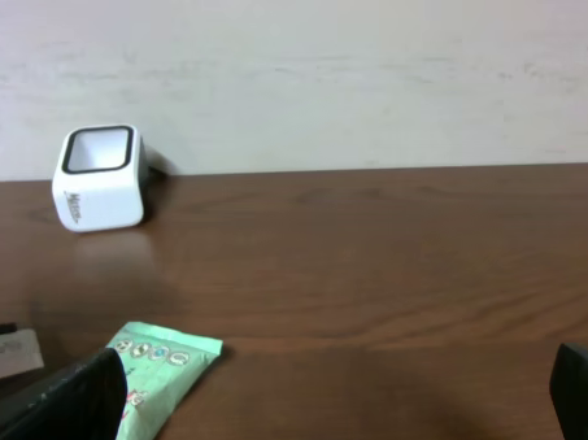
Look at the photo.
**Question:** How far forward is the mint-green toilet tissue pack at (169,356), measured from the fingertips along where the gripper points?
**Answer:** 14.5 cm

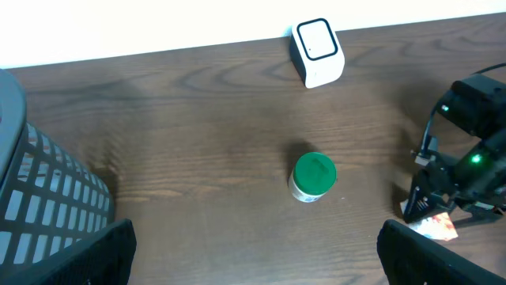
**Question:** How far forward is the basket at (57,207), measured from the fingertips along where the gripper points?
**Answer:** 15.5 cm

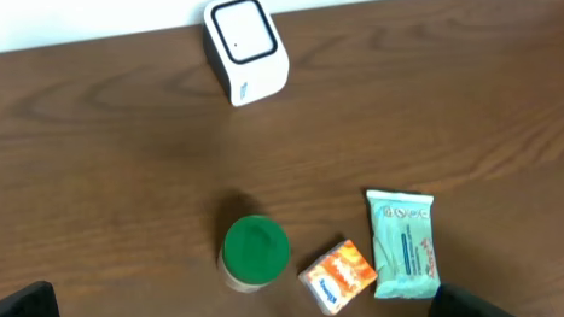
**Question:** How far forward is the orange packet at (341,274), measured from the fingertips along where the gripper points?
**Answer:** 27.1 cm

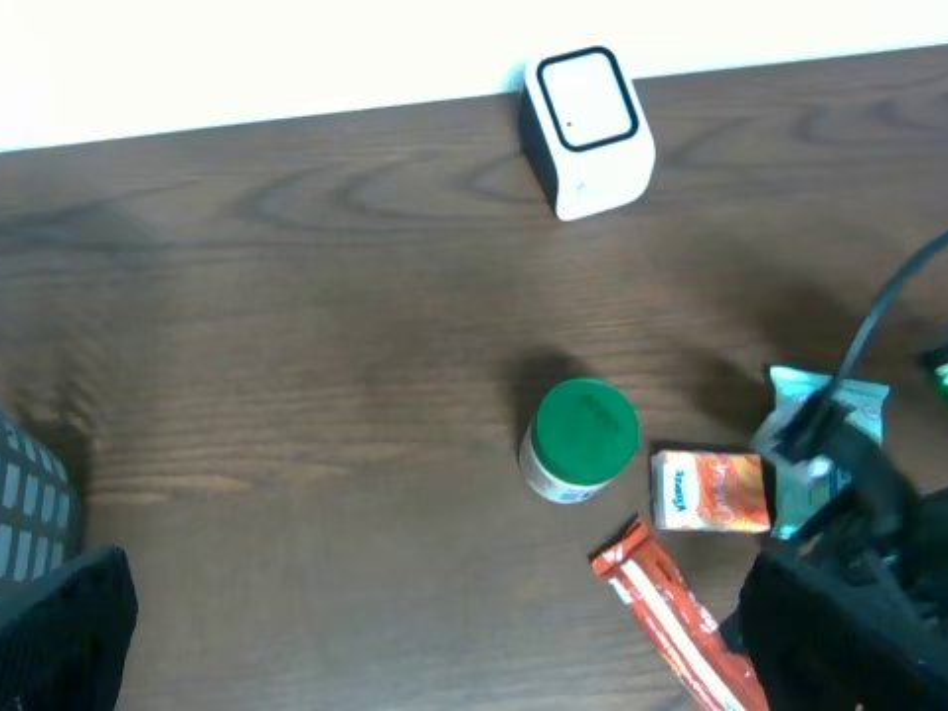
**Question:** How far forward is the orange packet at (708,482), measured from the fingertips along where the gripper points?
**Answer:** 29.2 cm

